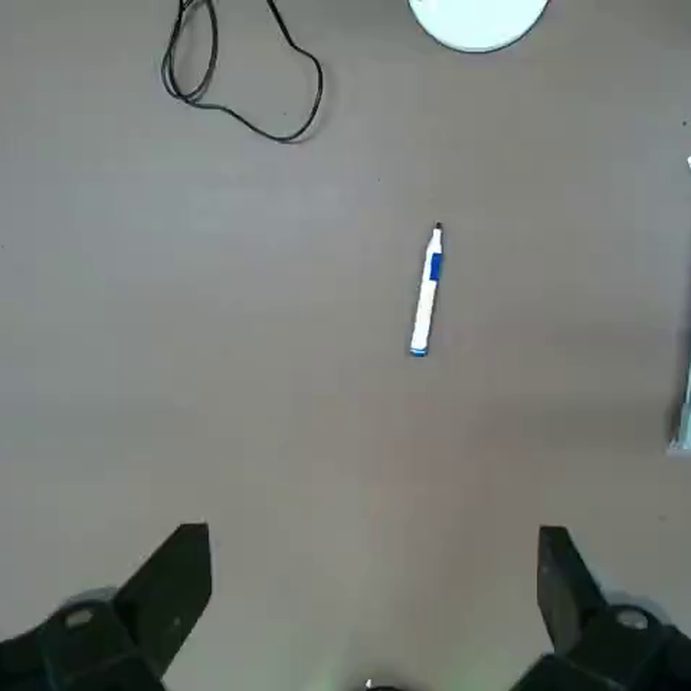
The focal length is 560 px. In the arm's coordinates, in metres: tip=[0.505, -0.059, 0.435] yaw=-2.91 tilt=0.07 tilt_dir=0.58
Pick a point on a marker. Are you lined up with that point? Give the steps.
Marker: at (426, 292)
Where the gripper would land: (431, 340)
Offset right in the image ≈ -0.005 m
Offset up in the image ≈ 0.049 m
Image right, in the arm's axes = (cos(yaw), sin(yaw)) = (cos(-2.91), sin(-2.91)) = (-0.973, -0.230)
Image up, in the arm's axes = (-sin(yaw), cos(yaw)) = (0.230, -0.973)
Move = offset right · image right + offset up · image up = -0.005 · (-0.973, -0.230) + 0.049 · (0.230, -0.973) = (0.016, -0.047) m
Goal = tip + move = (0.505, -0.059) + (0.016, -0.047) = (0.521, -0.106) m
Distance to move = √(0.016² + (-0.047)²) = 0.050 m
Lined up (within 0.02 m)? 0.050 ≥ 0.02, so no
